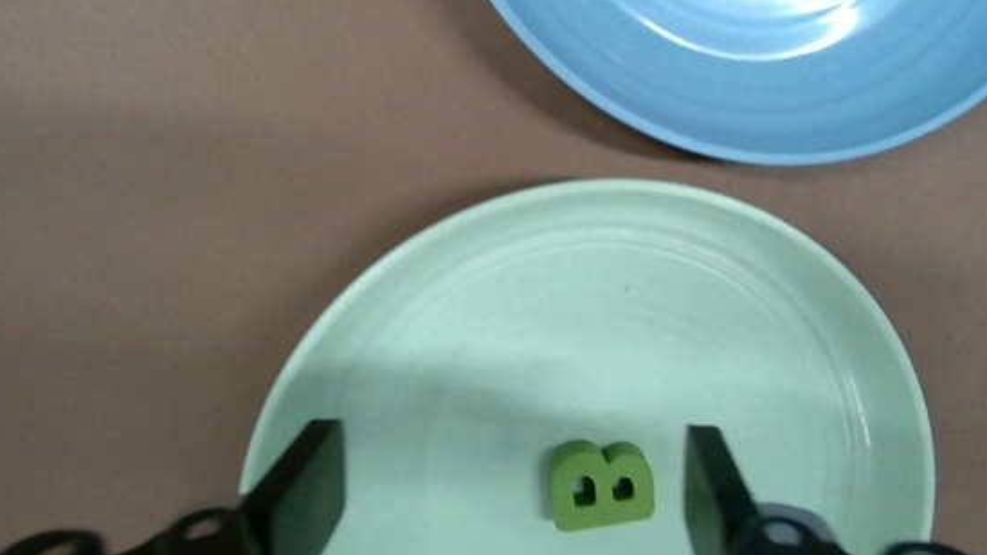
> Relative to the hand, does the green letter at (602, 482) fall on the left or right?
right
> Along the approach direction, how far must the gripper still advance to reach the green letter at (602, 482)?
3.7 centimeters
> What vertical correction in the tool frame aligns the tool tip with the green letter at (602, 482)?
2.2 centimeters down
